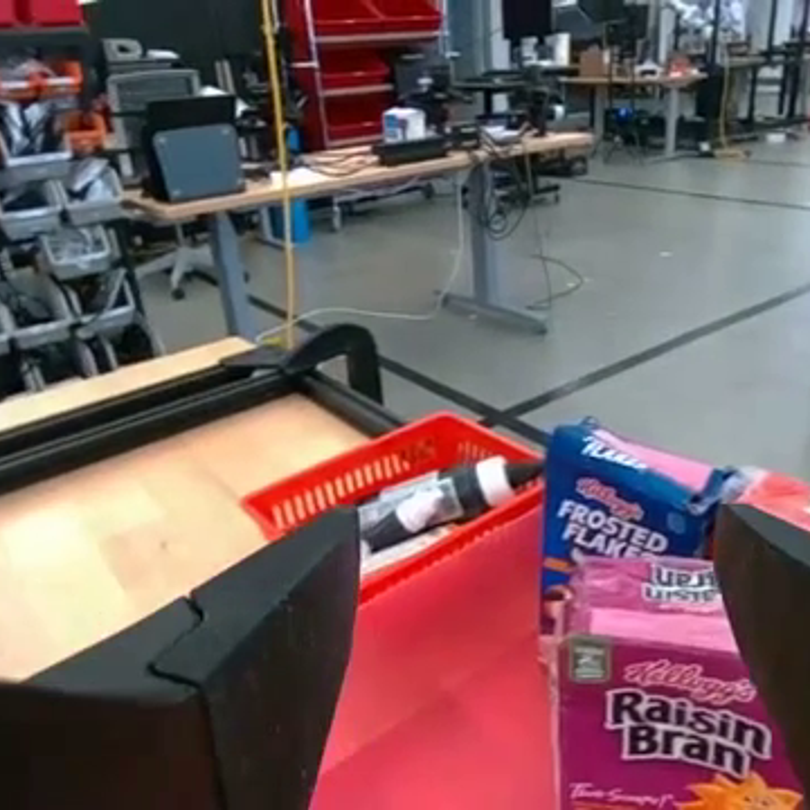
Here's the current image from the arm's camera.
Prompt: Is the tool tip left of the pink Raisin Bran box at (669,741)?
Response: Yes

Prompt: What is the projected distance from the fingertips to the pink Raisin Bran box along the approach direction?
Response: 7.0 cm

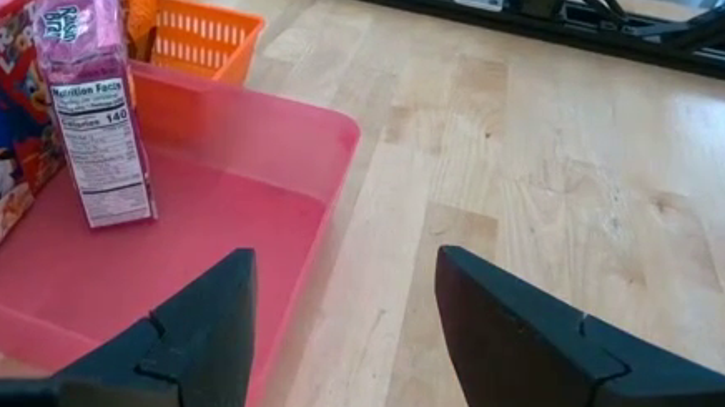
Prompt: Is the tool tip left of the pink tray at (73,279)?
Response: No

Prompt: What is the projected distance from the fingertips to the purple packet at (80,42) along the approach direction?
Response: 16.3 cm

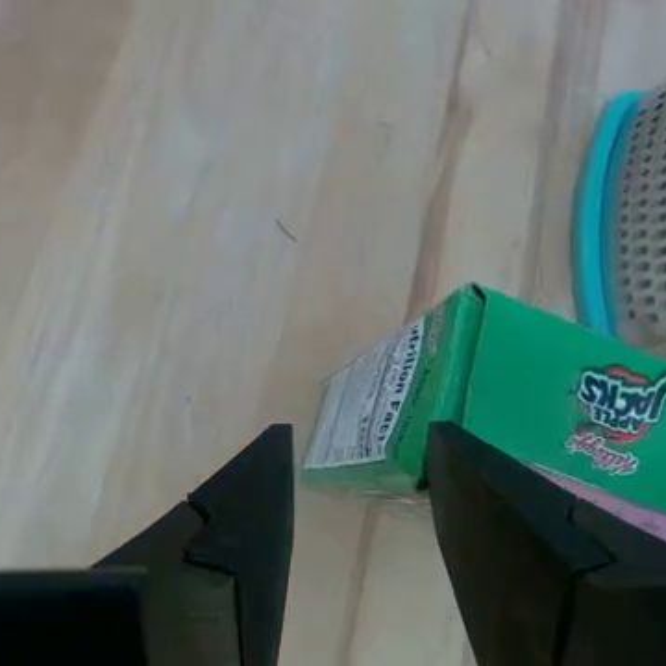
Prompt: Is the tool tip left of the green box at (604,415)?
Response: Yes

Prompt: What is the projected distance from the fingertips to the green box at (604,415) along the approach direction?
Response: 1.1 cm

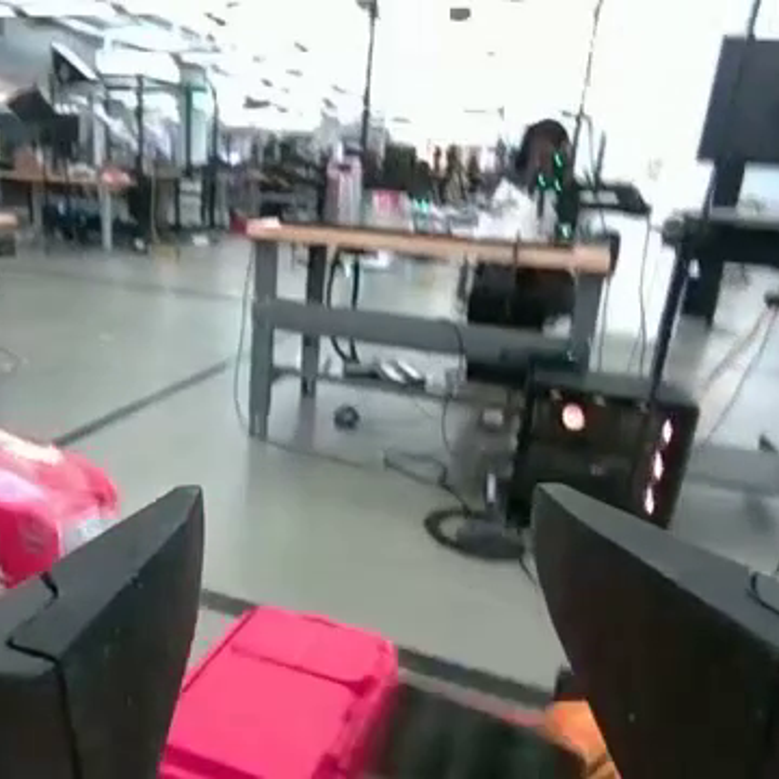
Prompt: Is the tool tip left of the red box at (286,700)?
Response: No

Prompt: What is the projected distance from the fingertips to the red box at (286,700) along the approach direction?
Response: 3.2 cm

